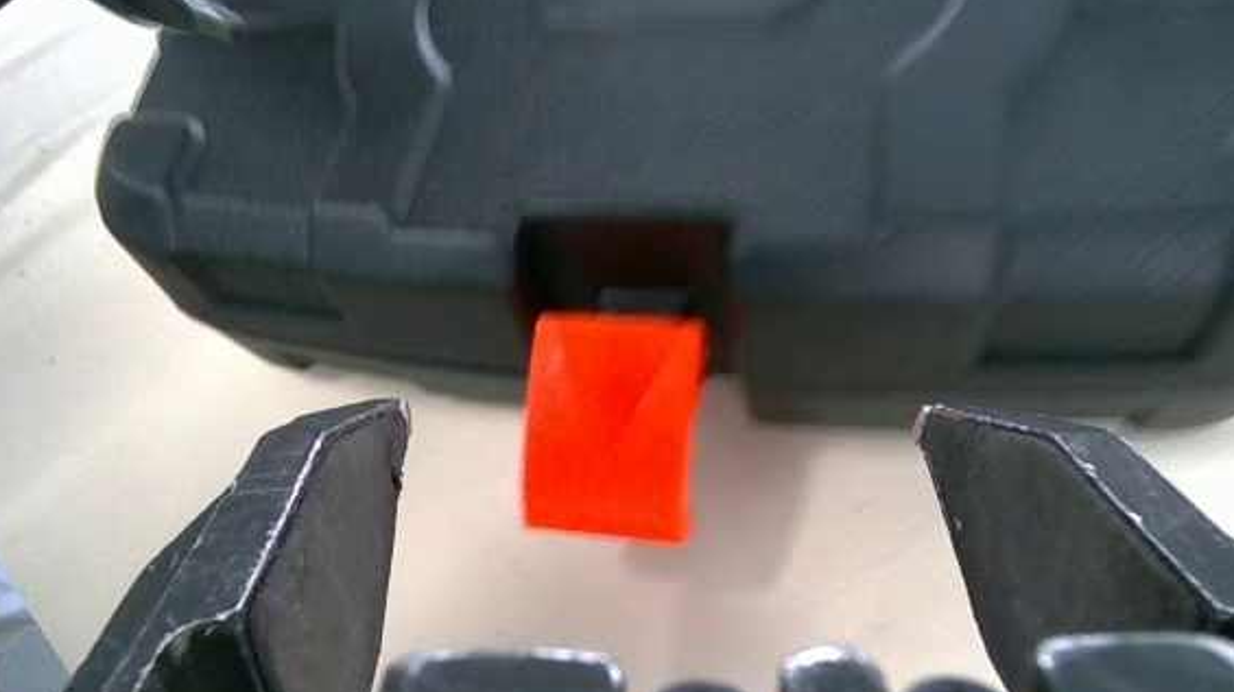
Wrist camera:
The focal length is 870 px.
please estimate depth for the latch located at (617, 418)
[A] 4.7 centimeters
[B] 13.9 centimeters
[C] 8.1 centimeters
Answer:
B
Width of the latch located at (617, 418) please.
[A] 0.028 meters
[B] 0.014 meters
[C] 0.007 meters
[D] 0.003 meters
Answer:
A
